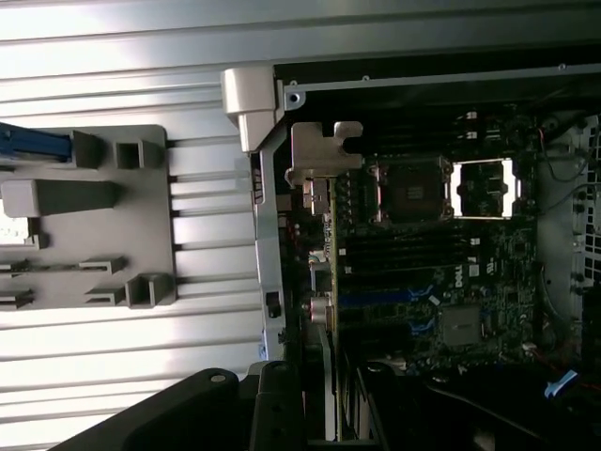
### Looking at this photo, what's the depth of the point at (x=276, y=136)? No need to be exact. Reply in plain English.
The point at (x=276, y=136) lies at roughly 27 centimetres from the camera.

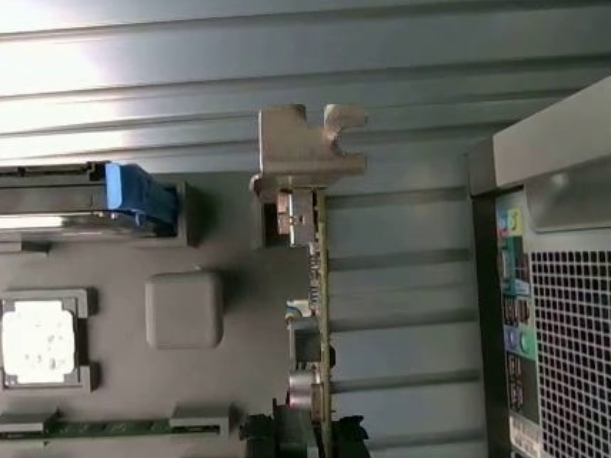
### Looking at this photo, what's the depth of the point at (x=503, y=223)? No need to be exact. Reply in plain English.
The point at (x=503, y=223) lies at roughly 35 centimetres from the camera.

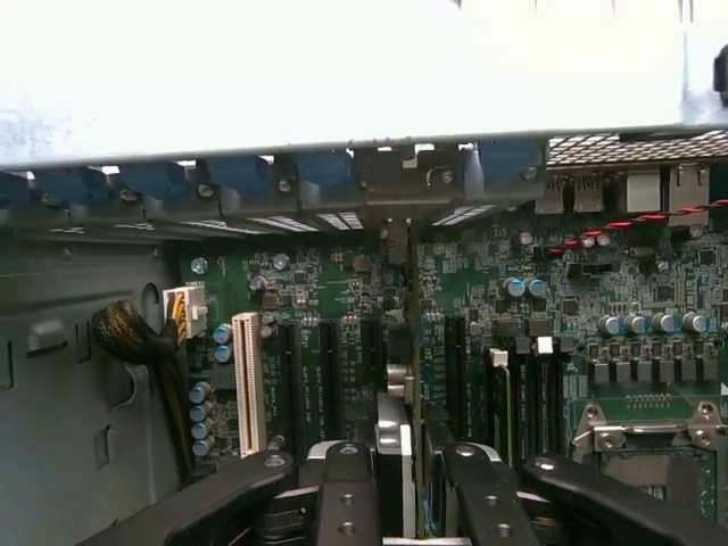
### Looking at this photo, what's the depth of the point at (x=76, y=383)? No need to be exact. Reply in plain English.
The point at (x=76, y=383) lies at roughly 16 centimetres from the camera.

